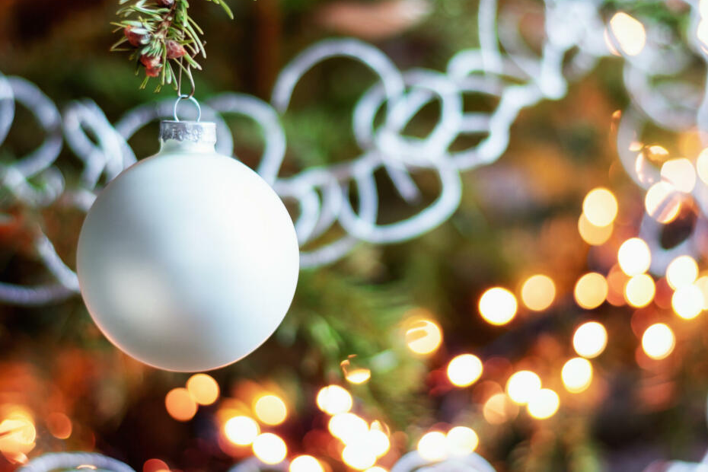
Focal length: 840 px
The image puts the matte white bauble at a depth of 22.3 cm.
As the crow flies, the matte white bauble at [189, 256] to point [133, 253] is 1.5 cm.
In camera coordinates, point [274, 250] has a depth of 23.5 cm.
